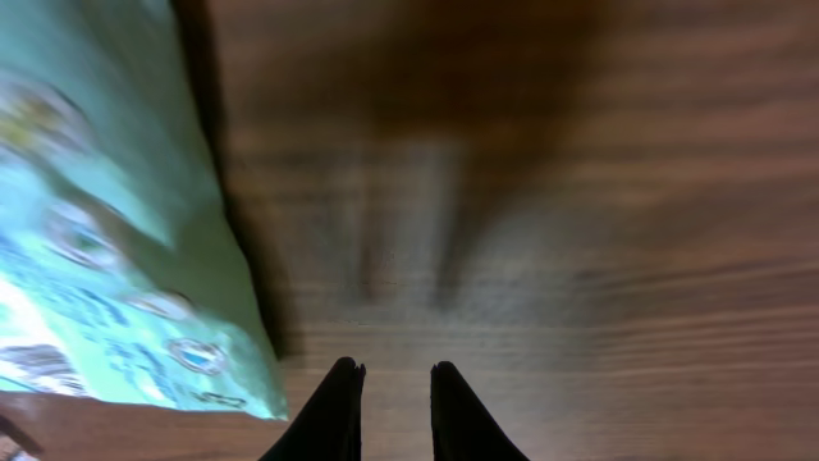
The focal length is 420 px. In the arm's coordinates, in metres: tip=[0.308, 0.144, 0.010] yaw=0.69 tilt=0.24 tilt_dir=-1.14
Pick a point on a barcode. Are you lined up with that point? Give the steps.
Barcode: pixel (35, 364)
Going straight down, the gripper lands at: (409, 319)
Error right in the image ≈ -0.091 m
Error up in the image ≈ -0.002 m
Image right, in the arm's axes = (cos(yaw), sin(yaw)) = (cos(0.69), sin(0.69)) = (0.771, 0.637)
Image up, in the arm's axes = (-sin(yaw), cos(yaw)) = (-0.637, 0.771)
Move = error right * image right + error up * image up = -0.091 * (0.771, 0.637) + (-0.002) * (-0.637, 0.771) = (-0.069, -0.060) m
Target = tip + move = (0.308, 0.144) + (-0.069, -0.060) = (0.239, 0.084) m
Distance to move = sqrt((-0.069)^2 + (-0.060)^2) = 0.091 m
Lined up (within 0.02 m)? 0.091 >= 0.02, so no
